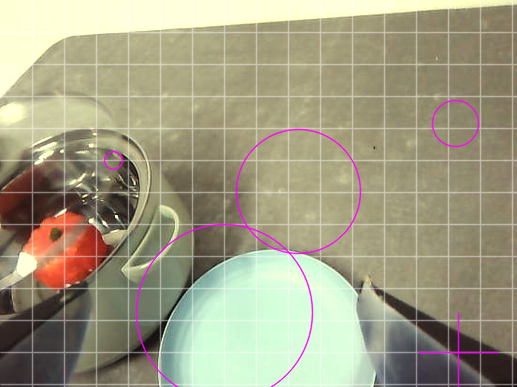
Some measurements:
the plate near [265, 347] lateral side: right
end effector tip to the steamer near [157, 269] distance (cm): 26.0
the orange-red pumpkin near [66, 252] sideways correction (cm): left 15.7
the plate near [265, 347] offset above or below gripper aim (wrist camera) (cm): down 19.3
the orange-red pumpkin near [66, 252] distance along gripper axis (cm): 26.2
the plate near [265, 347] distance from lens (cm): 40.0
